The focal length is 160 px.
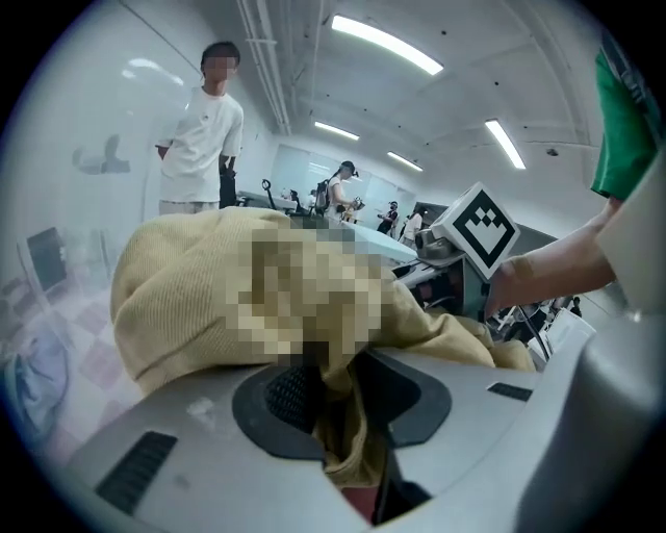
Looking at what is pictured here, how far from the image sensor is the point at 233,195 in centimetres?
242.6

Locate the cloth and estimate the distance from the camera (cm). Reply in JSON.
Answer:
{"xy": [207, 303], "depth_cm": 6.3}

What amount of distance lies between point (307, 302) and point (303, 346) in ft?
0.085

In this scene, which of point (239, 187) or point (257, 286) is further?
point (239, 187)

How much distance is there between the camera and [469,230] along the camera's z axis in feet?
0.364

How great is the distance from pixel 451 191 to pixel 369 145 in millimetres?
2768

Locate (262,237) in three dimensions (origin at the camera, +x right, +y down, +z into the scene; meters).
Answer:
(-0.042, -0.016, 0.087)

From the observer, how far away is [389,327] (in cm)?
9.4

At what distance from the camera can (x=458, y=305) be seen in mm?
123

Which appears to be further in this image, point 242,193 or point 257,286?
point 242,193

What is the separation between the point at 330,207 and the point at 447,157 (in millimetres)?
4206

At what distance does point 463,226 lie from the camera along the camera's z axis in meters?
0.113

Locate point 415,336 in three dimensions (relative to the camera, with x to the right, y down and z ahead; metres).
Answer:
(0.054, 0.048, 0.094)

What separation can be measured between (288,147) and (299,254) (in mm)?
5075

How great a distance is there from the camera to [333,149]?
13.146 ft

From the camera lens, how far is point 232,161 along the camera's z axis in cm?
180.1

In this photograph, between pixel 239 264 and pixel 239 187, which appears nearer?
pixel 239 264

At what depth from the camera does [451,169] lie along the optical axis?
3392 mm
